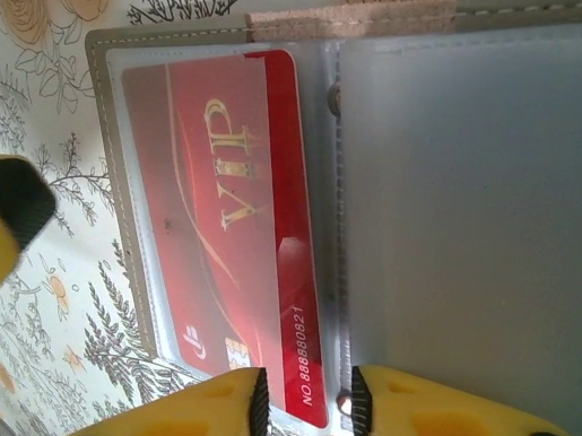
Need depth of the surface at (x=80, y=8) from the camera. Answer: Somewhere near 0.13 metres.
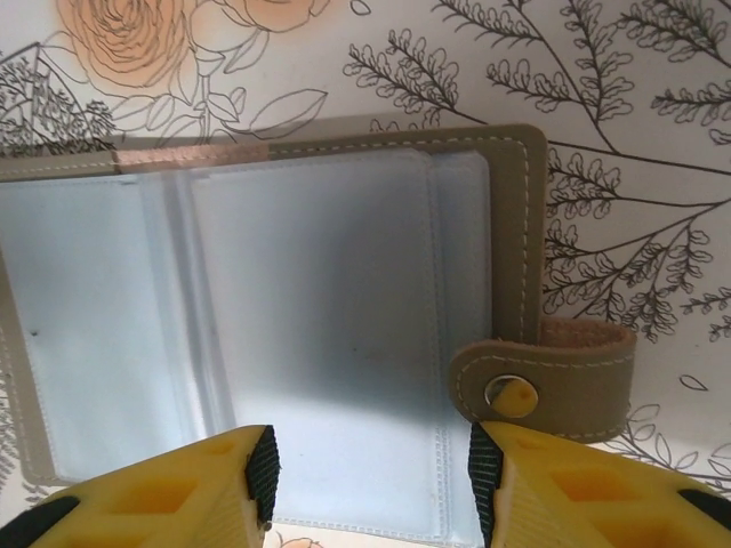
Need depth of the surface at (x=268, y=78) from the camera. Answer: Somewhere near 0.10 metres.
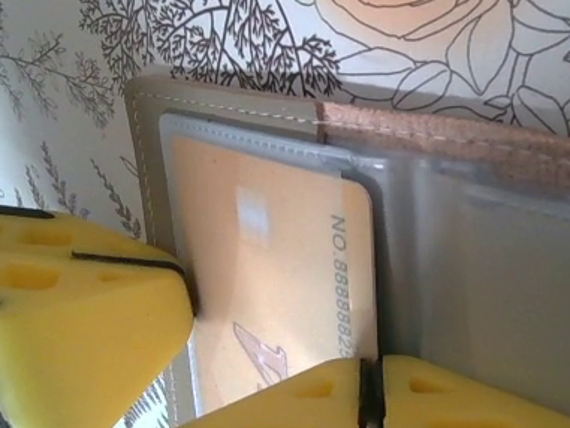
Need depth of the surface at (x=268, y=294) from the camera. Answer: Somewhere near 0.11 metres.
